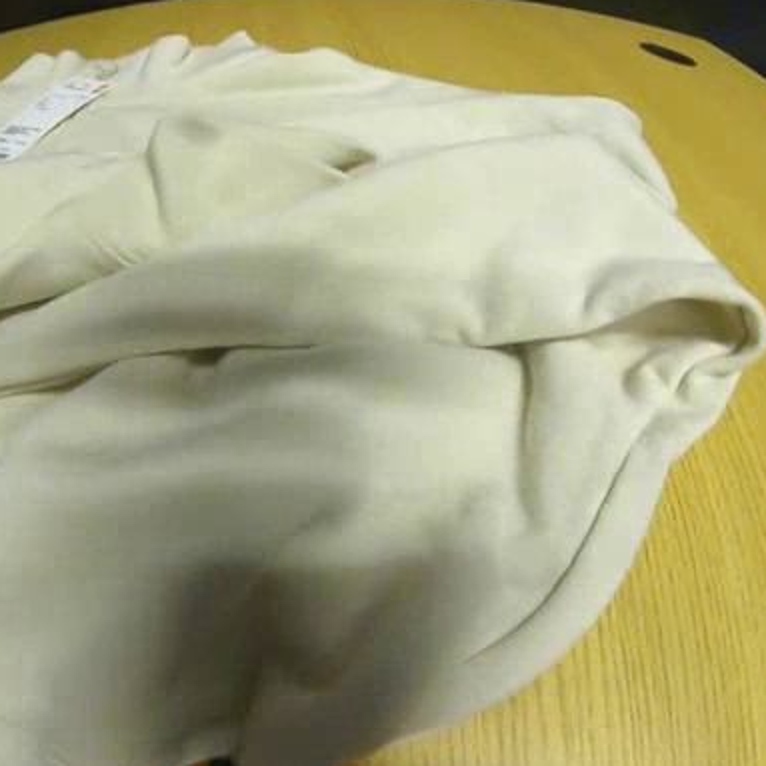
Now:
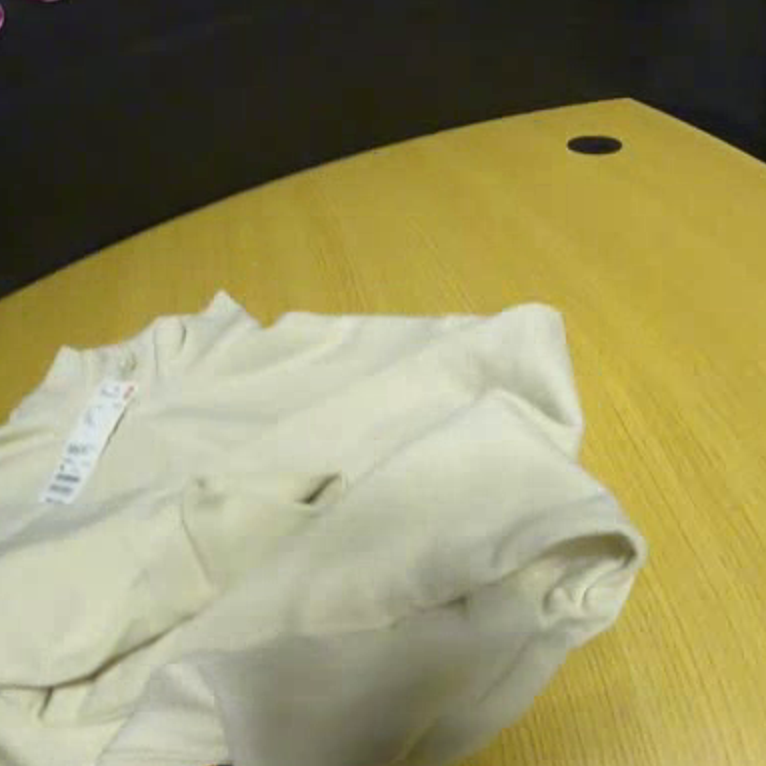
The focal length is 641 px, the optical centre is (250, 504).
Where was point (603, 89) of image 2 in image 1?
[689, 24]
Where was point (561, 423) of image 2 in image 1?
[654, 189]
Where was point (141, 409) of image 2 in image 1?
[110, 102]
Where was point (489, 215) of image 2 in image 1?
[548, 58]
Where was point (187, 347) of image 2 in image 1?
[186, 61]
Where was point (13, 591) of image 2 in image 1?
out of view
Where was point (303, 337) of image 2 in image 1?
[331, 73]
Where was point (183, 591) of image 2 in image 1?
[120, 231]
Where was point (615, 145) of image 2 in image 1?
[688, 61]
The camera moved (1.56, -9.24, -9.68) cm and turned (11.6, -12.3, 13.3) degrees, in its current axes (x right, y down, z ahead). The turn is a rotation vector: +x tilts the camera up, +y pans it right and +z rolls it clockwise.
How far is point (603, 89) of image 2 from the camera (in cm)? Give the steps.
Match in image 1: (689, 24)
Lens distortion: too large to triangulate
Estimated depth: about 50.9 cm
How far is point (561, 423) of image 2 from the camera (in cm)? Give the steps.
Match in image 1: (654, 189)
Lens distortion: too large to triangulate
Estimated depth: about 27.1 cm
